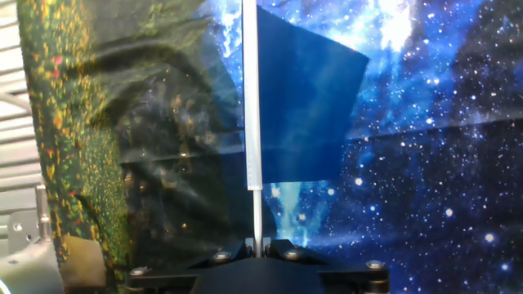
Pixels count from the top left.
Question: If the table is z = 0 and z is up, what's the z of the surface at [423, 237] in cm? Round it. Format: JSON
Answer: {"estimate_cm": 0}

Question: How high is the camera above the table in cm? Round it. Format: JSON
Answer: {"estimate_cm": 50}

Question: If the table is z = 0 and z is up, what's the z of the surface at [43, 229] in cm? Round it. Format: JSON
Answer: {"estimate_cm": 3}

